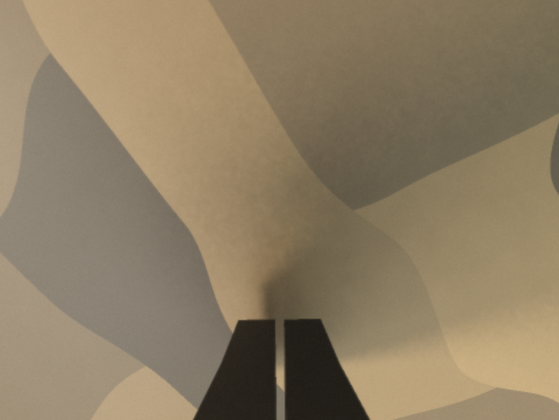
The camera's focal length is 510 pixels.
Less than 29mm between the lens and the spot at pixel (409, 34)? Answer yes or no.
no
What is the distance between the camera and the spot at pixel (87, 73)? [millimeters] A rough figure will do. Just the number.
65
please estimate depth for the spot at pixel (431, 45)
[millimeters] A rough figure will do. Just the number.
69
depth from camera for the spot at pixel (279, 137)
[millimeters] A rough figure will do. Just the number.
72
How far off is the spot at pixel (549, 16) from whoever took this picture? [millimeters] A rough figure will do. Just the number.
69
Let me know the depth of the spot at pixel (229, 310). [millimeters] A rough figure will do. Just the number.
85
